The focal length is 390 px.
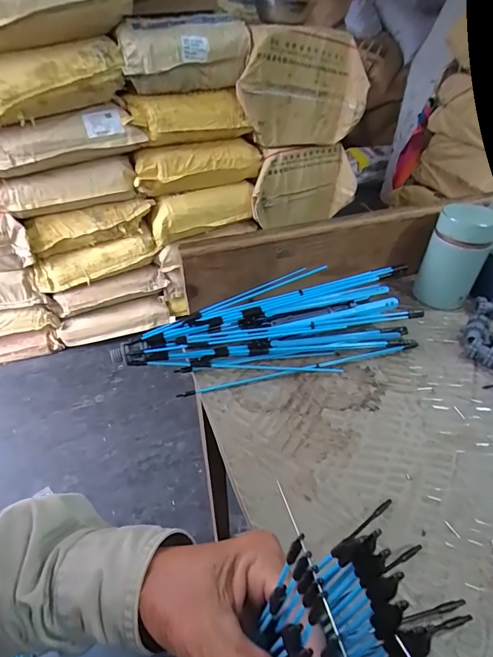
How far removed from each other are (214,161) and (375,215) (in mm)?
932

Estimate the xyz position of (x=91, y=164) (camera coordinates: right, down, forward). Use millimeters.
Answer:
(-459, -487, 1152)

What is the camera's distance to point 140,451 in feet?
3.80

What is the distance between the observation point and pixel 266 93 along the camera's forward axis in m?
1.14

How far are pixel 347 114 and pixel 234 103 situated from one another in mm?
364

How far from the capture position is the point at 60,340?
140.9 cm

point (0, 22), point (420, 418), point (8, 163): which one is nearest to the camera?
point (420, 418)

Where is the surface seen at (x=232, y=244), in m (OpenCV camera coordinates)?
(-0.015, -0.090, 0.417)

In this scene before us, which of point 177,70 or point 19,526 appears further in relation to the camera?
point 177,70

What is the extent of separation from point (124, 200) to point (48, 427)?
0.75 m

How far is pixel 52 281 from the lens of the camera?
1.29m

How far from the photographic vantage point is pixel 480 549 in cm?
28.0

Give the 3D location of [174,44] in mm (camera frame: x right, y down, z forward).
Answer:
(-189, -742, 1016)

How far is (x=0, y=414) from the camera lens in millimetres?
1242

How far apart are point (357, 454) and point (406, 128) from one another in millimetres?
2148

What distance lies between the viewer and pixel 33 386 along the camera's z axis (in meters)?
1.34

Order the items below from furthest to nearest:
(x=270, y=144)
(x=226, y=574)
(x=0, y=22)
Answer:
(x=270, y=144), (x=0, y=22), (x=226, y=574)

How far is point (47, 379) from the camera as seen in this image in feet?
4.48

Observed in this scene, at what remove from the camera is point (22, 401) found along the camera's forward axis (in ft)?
4.22

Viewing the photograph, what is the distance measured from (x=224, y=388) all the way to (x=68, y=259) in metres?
1.09

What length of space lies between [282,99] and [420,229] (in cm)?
89.3

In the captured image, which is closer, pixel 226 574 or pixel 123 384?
pixel 226 574

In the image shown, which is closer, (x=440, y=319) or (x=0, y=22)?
(x=440, y=319)
